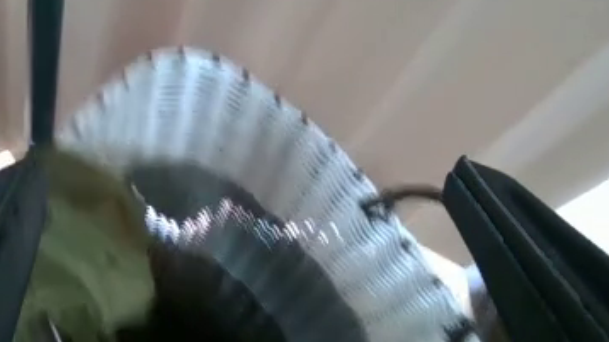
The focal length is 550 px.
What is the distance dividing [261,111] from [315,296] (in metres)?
0.23

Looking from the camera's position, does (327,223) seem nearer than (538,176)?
Yes

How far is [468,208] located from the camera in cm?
16.2

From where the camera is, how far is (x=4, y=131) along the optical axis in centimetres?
70.9

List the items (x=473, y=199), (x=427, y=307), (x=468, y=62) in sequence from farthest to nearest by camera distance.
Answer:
(x=468, y=62) → (x=427, y=307) → (x=473, y=199)

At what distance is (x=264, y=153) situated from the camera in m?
0.56

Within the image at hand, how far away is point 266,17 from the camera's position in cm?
59.7

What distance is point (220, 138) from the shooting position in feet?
1.88

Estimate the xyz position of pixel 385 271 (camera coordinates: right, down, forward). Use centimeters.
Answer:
(7.4, 9.5, 52.9)

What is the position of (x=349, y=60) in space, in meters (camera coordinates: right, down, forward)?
(0.050, -0.128, 0.668)

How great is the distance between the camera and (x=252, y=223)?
0.65 meters

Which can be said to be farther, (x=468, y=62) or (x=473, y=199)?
(x=468, y=62)

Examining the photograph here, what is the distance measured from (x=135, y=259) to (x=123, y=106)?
197mm

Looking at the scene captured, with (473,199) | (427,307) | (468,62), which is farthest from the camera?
(468,62)

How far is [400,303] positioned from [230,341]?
0.29 metres

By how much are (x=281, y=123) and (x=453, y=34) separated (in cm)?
25.3

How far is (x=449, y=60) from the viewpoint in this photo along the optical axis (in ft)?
2.26

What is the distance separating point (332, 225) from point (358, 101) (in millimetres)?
230

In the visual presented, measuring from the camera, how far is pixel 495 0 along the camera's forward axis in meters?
0.62

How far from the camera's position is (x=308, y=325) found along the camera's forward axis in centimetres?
65.2

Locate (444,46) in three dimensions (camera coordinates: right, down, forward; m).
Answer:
(0.156, -0.140, 0.669)

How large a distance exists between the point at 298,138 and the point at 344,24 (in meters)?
0.17
